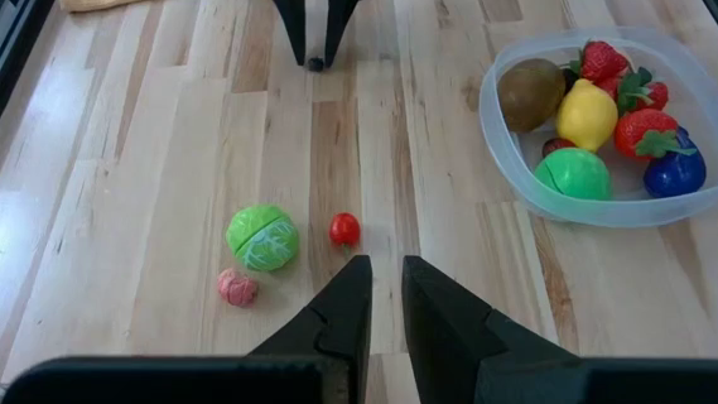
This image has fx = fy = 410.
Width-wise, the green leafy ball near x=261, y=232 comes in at 0.045 m.
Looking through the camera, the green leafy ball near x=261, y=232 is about 0.279 m away.
